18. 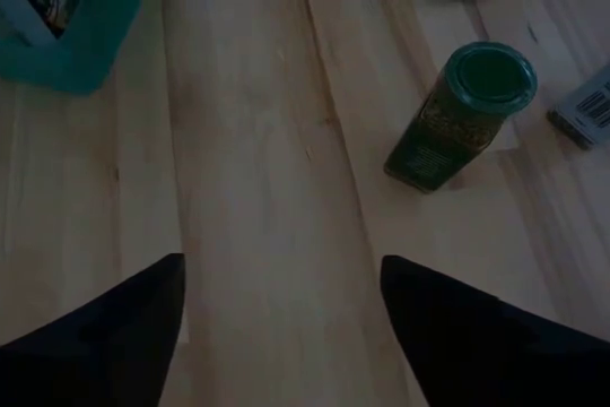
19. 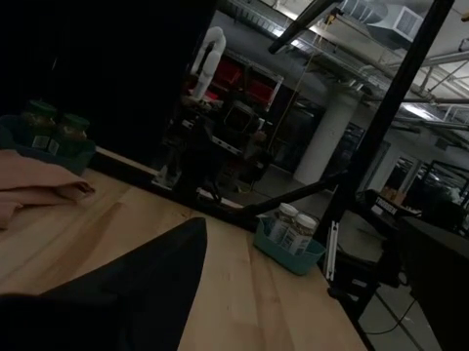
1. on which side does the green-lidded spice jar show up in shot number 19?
left
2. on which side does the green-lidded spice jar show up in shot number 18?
right
